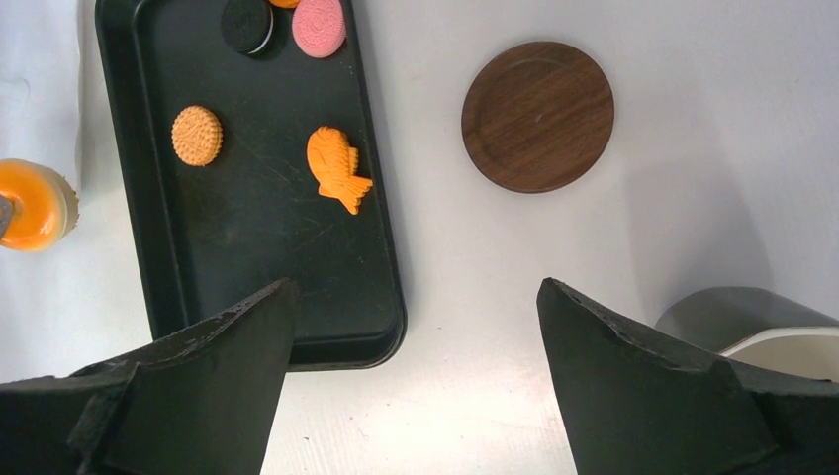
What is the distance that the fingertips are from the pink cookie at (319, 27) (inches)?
9.1 inches

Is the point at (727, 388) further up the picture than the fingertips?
no

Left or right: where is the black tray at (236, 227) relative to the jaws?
left

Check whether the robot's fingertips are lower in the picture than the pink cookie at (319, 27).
yes

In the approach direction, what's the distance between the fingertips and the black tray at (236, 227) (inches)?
5.7 inches

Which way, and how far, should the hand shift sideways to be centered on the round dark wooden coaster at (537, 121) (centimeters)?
right by 7.0 centimeters

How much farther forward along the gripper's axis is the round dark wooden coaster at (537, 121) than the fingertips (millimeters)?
131 millimeters

